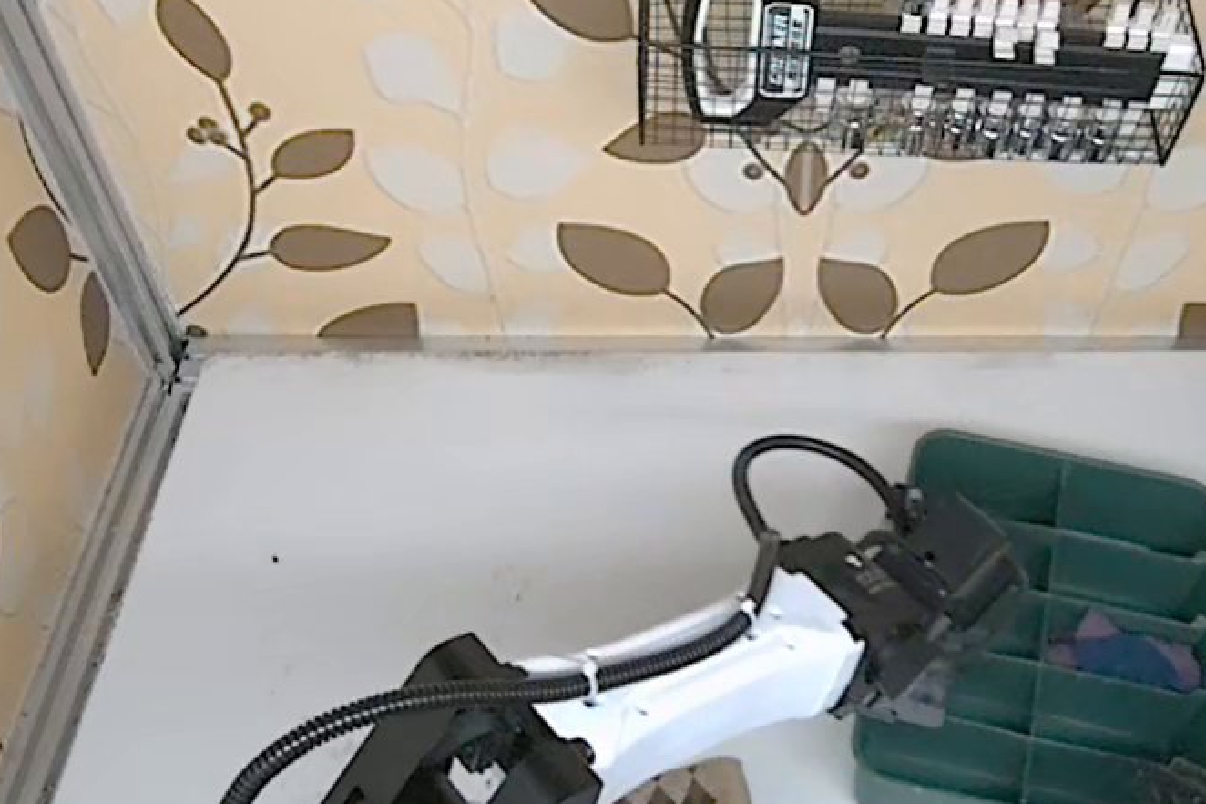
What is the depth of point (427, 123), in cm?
108.1
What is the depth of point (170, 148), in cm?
110.6
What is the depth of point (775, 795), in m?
0.943
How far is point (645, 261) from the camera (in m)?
1.192
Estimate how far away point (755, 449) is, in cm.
84.8
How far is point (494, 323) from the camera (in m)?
1.245
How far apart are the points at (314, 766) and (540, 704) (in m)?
0.095
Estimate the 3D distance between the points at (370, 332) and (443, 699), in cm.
78.7
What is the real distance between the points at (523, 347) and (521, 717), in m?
0.742
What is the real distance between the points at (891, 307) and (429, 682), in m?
0.789
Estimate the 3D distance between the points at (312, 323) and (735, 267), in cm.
40.2
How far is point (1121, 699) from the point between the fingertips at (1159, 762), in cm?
14.1
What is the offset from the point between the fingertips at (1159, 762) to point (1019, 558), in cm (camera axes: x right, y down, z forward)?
-9.0, -12.1, -3.8
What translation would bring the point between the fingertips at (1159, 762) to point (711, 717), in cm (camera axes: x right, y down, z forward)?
-25.9, -6.1, -19.8
